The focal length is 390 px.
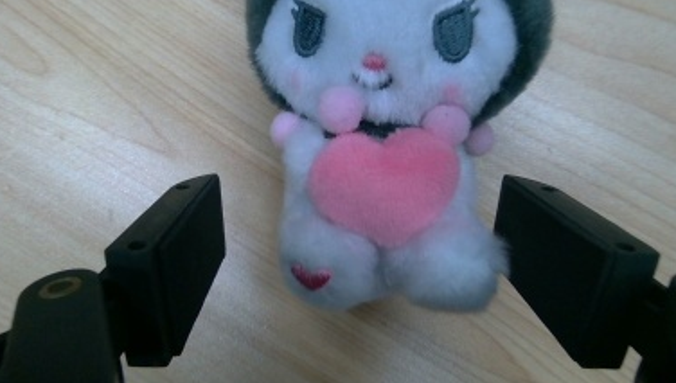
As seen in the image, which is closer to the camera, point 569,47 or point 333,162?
point 333,162

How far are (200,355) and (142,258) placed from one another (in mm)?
82

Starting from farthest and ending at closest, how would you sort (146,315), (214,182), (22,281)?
1. (22,281)
2. (214,182)
3. (146,315)

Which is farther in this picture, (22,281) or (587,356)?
(22,281)

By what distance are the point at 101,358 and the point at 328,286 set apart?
0.145 feet

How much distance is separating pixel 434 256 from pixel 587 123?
89mm

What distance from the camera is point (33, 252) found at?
0.415ft

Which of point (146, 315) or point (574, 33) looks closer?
point (146, 315)

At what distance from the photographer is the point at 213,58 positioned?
0.409ft

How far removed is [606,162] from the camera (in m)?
0.13

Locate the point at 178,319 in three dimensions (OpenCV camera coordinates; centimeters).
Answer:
(-2.9, 2.3, 7.1)

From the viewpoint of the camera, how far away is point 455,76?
82 mm

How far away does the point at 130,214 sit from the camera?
5.00 inches

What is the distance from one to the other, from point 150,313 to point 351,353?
8.3cm

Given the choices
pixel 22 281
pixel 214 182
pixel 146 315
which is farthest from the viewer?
pixel 22 281

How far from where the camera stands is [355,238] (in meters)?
0.08

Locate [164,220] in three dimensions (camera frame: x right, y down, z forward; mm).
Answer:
(-33, 5, 73)

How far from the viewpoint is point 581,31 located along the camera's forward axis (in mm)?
128

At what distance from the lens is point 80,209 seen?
126 millimetres

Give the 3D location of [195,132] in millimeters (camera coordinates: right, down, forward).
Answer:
(-47, -19, 126)

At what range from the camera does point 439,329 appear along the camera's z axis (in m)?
0.13

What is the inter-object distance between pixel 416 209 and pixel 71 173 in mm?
114

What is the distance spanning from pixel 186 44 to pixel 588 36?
0.430 ft
